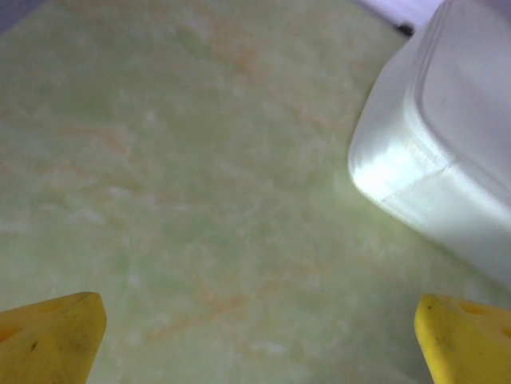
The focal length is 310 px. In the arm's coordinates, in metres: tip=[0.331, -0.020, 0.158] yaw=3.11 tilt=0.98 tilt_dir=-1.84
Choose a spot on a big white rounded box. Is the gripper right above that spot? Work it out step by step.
Big white rounded box: at (447, 144)
Spot straight below the gripper: (189, 314)
Error right in the picture ~ 0.165 m
Error up in the picture ~ 0.119 m
Picture right, in the arm's axes = (cos(yaw), sin(yaw)) = (cos(3.11), sin(3.11)) = (-1.000, 0.032)
Picture up, in the arm's axes = (-sin(yaw), cos(yaw)) = (-0.032, -1.000)
Move = error right * picture right + error up * picture up = 0.165 * (-1.000, 0.032) + 0.119 * (-0.032, -1.000) = (-0.169, -0.114) m
Target = tip + move = (0.331, -0.020) + (-0.169, -0.114) = (0.162, -0.134) m
Length of the move = sqrt((-0.169)**2 + (-0.114)**2) = 0.204 m
Lined up (within 0.02 m)? 0.204 >= 0.02, so no
